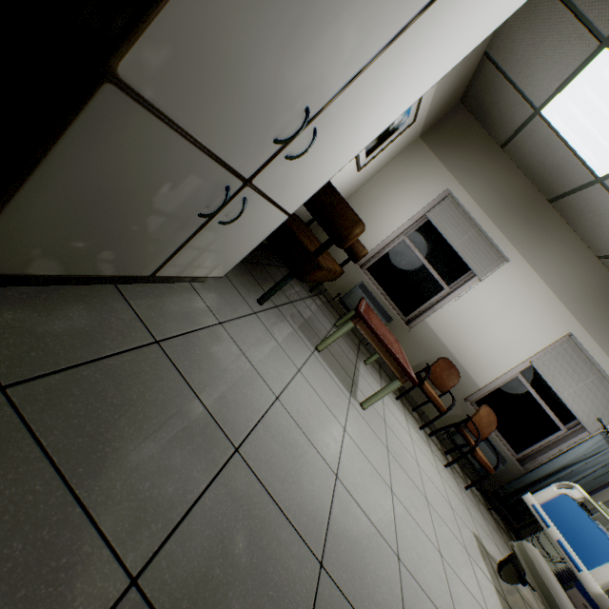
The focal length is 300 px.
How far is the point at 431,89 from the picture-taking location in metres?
3.34

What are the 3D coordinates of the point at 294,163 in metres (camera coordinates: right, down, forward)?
(-0.04, -0.56, 1.20)

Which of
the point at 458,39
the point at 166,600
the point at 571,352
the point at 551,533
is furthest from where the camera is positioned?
the point at 571,352

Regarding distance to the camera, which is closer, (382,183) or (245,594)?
(245,594)

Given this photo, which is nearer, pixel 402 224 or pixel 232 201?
pixel 232 201

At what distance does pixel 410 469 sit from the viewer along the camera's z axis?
105 inches

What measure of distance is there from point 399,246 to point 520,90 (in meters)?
2.25

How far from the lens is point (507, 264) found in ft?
14.6

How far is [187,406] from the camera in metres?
1.07

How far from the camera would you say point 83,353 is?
34.6 inches

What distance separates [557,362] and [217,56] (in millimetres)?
5507

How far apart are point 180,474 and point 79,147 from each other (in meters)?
0.85

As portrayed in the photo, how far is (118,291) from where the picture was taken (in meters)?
1.16

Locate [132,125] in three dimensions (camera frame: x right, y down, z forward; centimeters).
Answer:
(-35, -36, 62)

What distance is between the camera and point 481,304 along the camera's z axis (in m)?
4.55

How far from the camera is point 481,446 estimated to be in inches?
181

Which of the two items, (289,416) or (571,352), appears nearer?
(289,416)

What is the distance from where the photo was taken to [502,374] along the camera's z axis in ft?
15.0

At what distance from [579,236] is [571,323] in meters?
1.21

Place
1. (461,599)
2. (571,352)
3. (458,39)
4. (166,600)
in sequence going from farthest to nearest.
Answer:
(571,352) → (461,599) → (458,39) → (166,600)

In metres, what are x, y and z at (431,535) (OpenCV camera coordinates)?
(0.87, 1.57, 2.07)

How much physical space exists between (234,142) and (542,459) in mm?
5924

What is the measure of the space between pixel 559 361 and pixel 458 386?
54.9 inches
